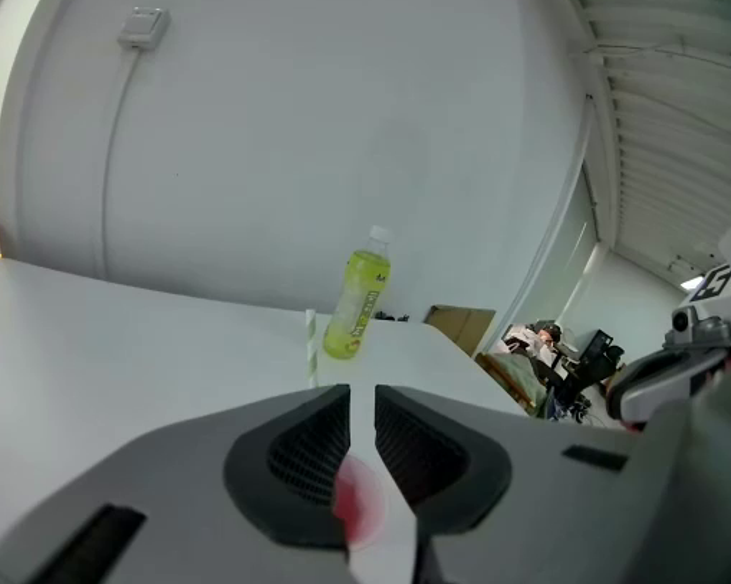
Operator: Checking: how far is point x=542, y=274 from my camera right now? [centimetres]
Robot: About 177.9 cm
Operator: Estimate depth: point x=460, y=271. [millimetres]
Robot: About 854 mm
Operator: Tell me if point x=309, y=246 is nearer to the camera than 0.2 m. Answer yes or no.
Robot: No
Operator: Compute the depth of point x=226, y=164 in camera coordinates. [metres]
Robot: About 0.348 m
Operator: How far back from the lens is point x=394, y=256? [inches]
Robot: About 25.8 in
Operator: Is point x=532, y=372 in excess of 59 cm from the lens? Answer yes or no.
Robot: Yes
